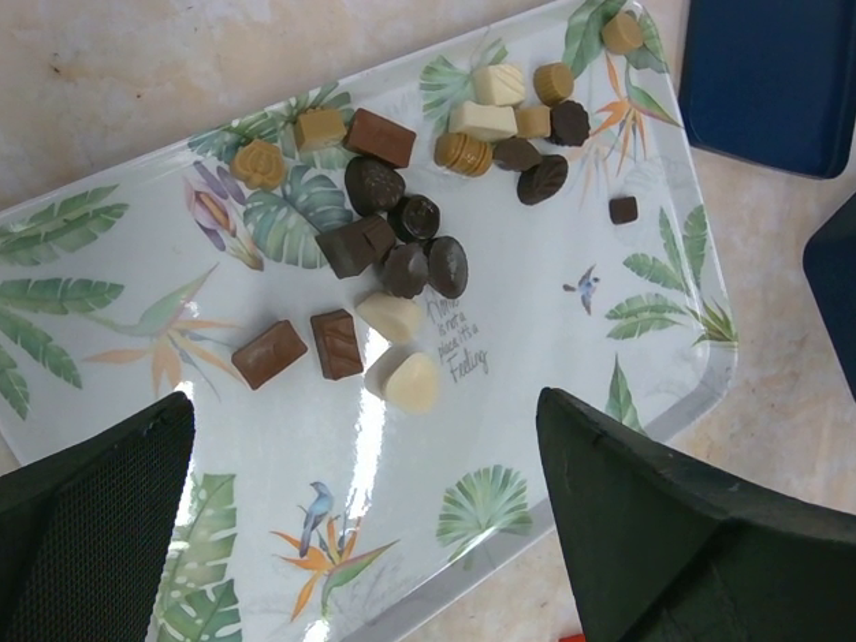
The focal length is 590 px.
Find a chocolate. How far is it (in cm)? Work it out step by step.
Position in the image: (260, 361)
Opposite edges: (241, 374), (296, 335)
Size in the image = √((296 − 241)² + (374 − 335)²) = 67 px
Real size ≈ 3.4 cm
Depth = focal length × real size / size in the image = 590 × 3.4 / 67 = 29.9 cm
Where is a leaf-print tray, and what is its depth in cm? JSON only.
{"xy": [107, 287], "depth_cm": 28.9}
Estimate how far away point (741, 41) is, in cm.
43.8
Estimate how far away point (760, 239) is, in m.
0.469
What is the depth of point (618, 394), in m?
0.419
